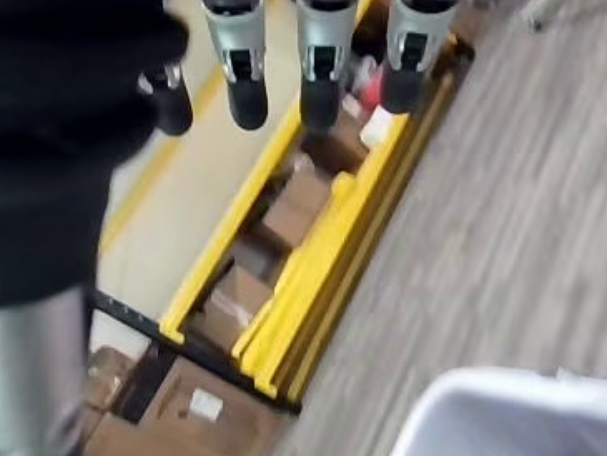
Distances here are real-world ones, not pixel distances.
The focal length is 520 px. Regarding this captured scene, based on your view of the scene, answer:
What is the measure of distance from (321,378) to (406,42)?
1.876m

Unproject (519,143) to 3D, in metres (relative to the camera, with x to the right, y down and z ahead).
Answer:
(0.641, -0.248, 1.621)

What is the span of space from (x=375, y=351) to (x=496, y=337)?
1.808 ft

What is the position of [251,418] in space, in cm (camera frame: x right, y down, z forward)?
(-18.5, 67.9, 182.3)

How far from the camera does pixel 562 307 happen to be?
1.086 metres

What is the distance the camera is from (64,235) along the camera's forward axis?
0.402ft

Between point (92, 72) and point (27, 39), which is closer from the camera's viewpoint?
point (27, 39)

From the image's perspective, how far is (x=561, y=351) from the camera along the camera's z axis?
1023mm

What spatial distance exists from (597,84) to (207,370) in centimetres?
143.8

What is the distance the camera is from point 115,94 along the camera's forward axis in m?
0.103

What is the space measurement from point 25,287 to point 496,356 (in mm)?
1195

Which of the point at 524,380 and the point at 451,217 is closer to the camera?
the point at 524,380

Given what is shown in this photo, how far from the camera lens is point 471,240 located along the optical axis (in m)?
1.556

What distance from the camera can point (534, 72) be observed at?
5.821ft

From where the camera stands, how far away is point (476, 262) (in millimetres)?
1472

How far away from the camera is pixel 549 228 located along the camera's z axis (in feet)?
4.164

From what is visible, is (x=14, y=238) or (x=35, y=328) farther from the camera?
(x=35, y=328)

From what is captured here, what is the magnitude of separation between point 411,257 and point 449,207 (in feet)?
0.701

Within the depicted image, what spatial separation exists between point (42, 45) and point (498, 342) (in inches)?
49.62

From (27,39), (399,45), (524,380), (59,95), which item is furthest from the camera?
(524,380)

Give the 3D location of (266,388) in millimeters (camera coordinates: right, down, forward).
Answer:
(-127, 550, 1758)

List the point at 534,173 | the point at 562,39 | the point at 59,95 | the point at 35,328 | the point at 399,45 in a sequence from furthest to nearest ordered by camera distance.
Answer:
the point at 562,39, the point at 534,173, the point at 399,45, the point at 35,328, the point at 59,95

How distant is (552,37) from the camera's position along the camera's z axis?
1.795 m
